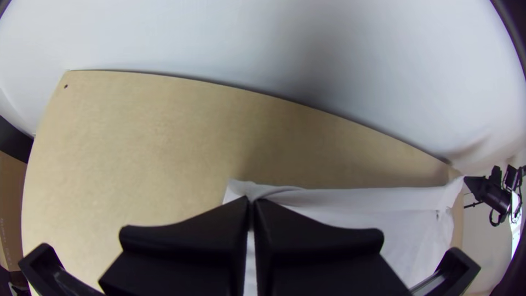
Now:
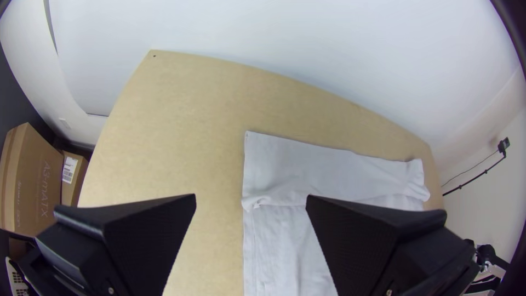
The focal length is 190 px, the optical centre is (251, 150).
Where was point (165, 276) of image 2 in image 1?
on the gripper
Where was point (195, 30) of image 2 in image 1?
[112, 25]
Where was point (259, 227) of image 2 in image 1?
out of view
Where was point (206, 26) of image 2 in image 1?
[128, 10]
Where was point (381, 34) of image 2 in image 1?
[482, 54]
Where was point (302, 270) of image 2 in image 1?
out of view
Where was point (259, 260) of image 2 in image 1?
out of view
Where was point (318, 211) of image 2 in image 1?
on the gripper
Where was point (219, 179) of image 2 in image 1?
out of view
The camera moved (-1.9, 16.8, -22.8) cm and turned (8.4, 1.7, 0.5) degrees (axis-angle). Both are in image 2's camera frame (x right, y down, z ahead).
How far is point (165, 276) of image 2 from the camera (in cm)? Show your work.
Same point in image 1: it moves with the camera, so can't triangulate
Depth by eye ≈ 6.4 cm
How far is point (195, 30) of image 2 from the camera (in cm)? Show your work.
Same point in image 1: (112, 25)
Lens distortion: too large to triangulate
Depth by eye ≈ 36.1 cm
